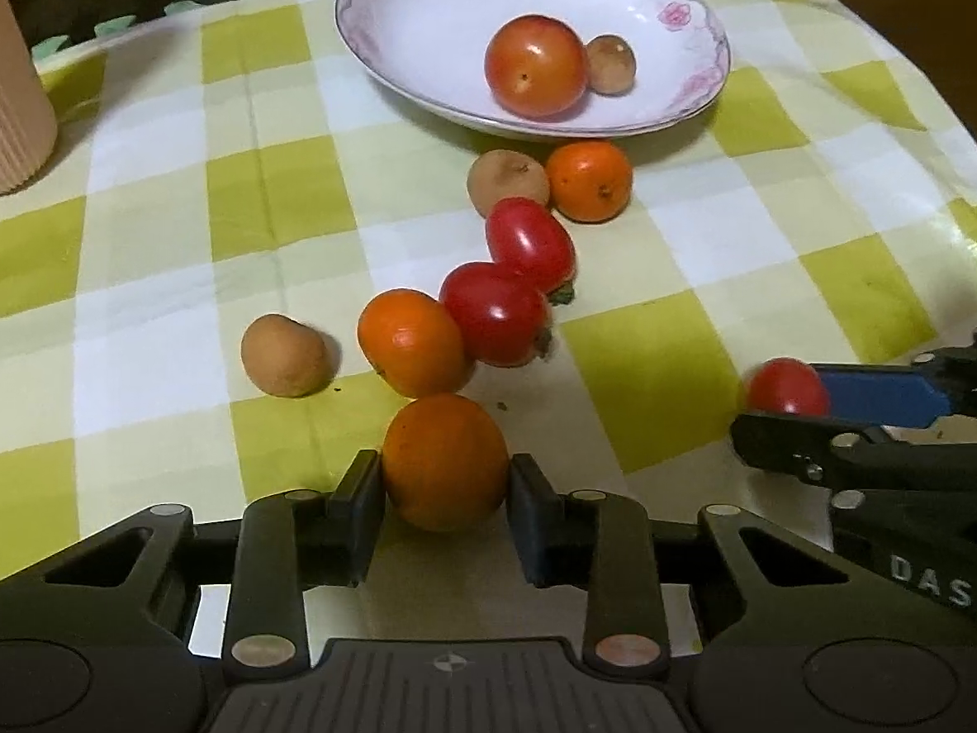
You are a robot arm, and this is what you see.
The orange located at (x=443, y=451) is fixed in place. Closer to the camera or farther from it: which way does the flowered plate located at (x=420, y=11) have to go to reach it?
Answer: closer
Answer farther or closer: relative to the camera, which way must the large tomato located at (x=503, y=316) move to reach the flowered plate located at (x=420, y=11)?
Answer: farther
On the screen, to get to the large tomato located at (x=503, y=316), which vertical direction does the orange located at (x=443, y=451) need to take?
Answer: up
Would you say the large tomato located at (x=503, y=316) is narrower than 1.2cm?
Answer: no
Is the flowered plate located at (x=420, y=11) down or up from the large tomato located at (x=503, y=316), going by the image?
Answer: up
